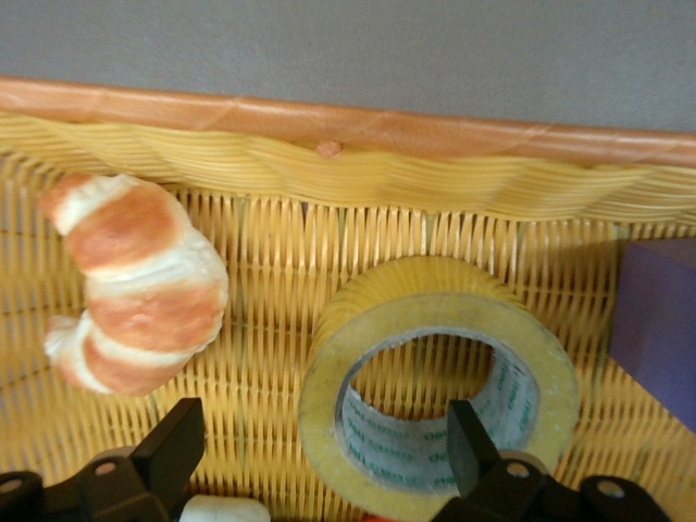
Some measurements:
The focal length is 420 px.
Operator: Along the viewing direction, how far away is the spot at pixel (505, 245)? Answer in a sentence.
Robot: I'd estimate 19.9 cm.
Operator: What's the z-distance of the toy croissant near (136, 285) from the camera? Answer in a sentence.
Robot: It's roughly 15.7 cm from the lens.
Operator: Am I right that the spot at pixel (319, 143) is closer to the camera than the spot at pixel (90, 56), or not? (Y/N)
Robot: Y.
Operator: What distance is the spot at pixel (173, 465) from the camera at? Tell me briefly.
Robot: 12.6 cm.
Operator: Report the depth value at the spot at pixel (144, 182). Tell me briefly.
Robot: Around 17.0 cm.
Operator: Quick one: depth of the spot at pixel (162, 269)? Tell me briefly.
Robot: Depth: 16.0 cm.
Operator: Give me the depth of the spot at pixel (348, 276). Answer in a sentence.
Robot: It's 20.6 cm away.
